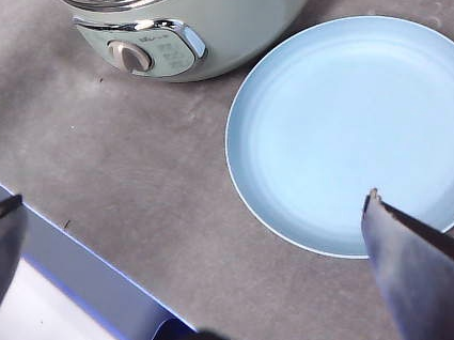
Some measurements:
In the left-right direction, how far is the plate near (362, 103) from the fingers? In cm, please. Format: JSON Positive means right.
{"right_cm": 13.6}

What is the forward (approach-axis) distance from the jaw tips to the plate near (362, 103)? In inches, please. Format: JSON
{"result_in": 10.0}

